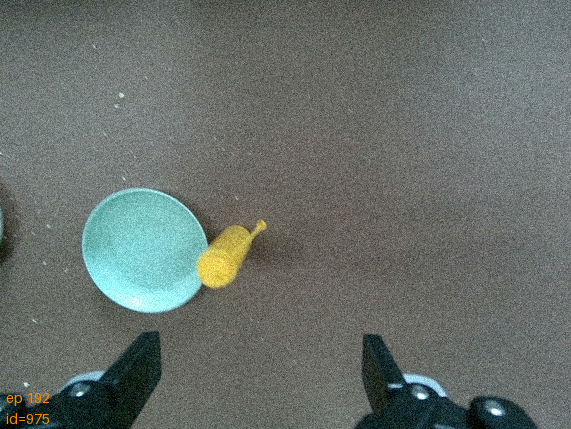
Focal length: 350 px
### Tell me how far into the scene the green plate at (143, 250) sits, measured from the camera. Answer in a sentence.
It's about 552 millimetres away.

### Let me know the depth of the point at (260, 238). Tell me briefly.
Maybe 548 millimetres.

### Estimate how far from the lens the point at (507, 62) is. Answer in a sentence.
The depth is 491 millimetres.

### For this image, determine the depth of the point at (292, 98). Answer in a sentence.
The camera is 508 millimetres from the point at (292, 98).

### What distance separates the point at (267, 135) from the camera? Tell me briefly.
Roughly 518 millimetres.

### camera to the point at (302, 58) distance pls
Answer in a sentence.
It's about 497 millimetres away.

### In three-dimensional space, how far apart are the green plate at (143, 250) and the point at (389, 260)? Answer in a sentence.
That's roughly 394 millimetres.

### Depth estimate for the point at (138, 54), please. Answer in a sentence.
Its depth is about 501 millimetres.

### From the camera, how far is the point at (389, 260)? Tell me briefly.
About 549 millimetres from the camera.

